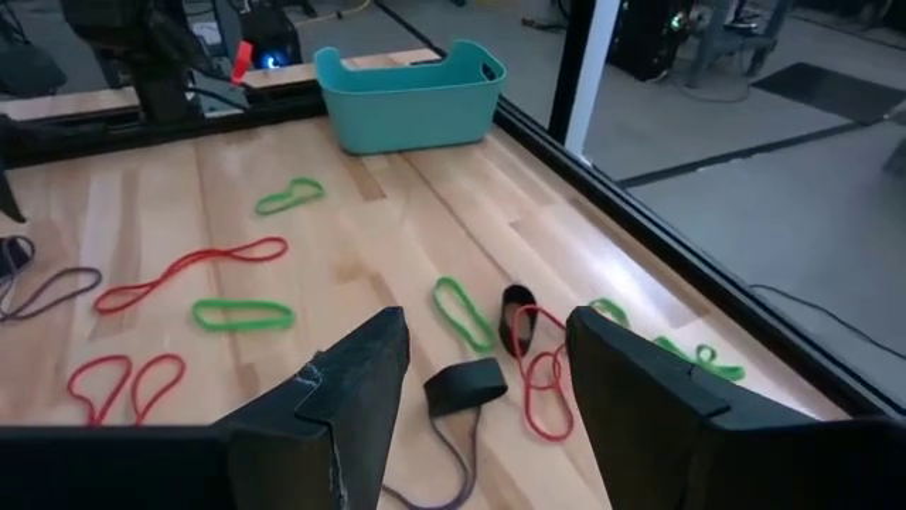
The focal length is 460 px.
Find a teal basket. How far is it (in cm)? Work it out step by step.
Position in the image: (422, 105)
Opposite edges: (326, 102), (500, 93)
Size in pixels = √((500 - 326)² + (102 - 93)²) = 174 px
Actual size ≈ 18.4 cm
Depth = focal length · actual size / size in pixels = 460 · 18.4 / 174 = 48.6 cm
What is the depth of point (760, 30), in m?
2.994
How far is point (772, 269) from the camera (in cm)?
160.6
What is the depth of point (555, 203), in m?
0.458
